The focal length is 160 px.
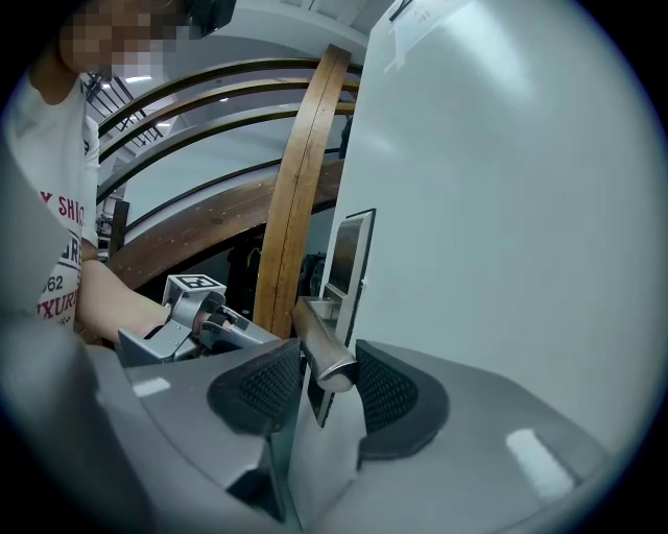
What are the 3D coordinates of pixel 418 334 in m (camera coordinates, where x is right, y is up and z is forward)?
(0.061, -0.049, 0.100)

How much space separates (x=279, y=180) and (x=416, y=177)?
1.755ft

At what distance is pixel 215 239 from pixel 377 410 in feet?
2.478

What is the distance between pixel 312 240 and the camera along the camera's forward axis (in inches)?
78.53

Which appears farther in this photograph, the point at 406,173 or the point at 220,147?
the point at 220,147

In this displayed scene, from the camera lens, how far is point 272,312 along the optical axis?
575 mm

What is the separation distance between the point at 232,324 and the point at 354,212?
220mm

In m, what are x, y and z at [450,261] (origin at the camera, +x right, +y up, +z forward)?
(0.075, 0.003, 0.087)

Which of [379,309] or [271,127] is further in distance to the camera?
[271,127]

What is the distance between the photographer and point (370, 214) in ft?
0.571

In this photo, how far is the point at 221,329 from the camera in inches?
6.09

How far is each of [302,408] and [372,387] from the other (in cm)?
36.2

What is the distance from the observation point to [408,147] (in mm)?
128

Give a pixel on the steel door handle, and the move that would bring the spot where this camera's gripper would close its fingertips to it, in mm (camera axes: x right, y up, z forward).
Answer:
(326,356), offset (3, -5, -13)

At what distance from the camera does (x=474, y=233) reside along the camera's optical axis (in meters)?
0.073

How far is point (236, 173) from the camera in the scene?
159.3cm

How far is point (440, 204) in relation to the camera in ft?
0.316

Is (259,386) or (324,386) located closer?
(259,386)
